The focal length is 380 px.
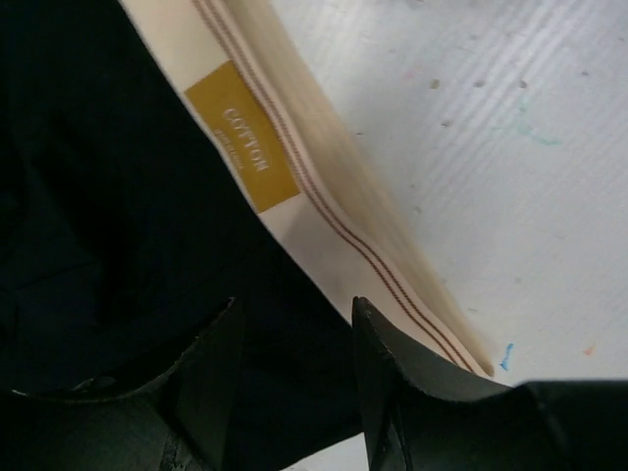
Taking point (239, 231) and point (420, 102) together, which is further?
point (239, 231)

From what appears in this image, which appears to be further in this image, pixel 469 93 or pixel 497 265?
pixel 497 265

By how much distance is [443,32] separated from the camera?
136 mm

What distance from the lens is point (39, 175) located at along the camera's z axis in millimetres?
151

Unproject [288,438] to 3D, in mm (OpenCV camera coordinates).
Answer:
(-18, 113, 216)

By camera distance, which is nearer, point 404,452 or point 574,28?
point 404,452

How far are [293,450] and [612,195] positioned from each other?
0.204m

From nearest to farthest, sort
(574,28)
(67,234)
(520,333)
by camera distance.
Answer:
(574,28) → (67,234) → (520,333)

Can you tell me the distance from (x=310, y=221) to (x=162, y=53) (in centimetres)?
8.6

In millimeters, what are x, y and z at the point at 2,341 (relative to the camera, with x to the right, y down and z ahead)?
(-168, 55, 200)

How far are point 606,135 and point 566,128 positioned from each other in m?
0.015

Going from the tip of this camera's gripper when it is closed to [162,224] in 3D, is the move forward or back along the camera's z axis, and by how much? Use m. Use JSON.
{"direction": "forward", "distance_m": 0.025}

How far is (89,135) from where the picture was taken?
0.157 m

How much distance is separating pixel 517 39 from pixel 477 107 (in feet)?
0.083

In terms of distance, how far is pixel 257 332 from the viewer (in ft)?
0.626

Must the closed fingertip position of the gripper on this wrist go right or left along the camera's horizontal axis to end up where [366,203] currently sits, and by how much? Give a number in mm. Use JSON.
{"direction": "right", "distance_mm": 28}

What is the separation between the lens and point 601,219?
0.155 meters

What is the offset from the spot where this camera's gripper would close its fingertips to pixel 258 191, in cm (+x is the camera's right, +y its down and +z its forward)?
(-1.7, -4.4, 0.9)

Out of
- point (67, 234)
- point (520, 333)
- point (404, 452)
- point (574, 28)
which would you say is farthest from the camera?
point (520, 333)

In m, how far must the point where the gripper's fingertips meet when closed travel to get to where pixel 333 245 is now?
0.032

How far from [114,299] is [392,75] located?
162 mm

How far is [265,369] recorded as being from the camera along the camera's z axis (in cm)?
19.9

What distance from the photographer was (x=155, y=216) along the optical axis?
17.2 cm

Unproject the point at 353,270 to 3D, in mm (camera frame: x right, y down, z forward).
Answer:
(15, 14, 175)

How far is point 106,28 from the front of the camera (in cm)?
14.3

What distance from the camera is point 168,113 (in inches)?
6.10

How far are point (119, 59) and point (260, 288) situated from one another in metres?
0.111
